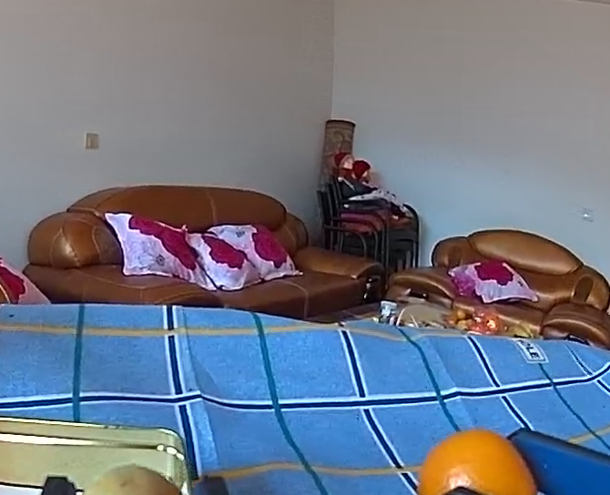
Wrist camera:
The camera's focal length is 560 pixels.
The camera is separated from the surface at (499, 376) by 20.6 in.
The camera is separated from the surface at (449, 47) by 171.3 in.
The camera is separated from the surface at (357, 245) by 163.9 in.
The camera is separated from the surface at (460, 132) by 170.9 in.
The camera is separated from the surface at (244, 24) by 150.8 in.
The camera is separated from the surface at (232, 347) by 18.0 in.
